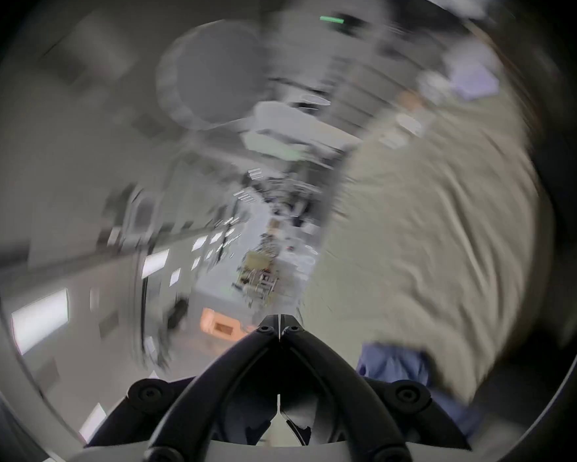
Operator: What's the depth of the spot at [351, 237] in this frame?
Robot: approx. 68.4 cm
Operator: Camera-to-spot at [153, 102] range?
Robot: approx. 82.6 cm
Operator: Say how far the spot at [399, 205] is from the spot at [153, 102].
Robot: approx. 146.1 cm
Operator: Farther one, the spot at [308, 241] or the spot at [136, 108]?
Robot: the spot at [308, 241]
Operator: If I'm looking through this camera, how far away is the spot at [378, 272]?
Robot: approx. 48.4 cm
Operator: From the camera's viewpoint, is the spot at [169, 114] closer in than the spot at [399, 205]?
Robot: no
